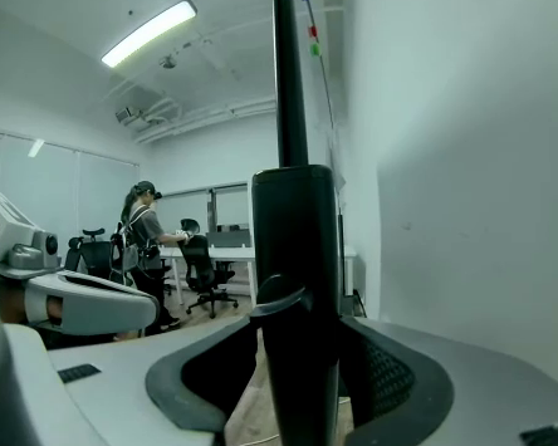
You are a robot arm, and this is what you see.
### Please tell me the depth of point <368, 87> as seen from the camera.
Roughly 1.16 metres.

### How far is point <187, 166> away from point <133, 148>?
Roughly 1.20 metres.

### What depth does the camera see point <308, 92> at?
Roughly 2.48 metres.

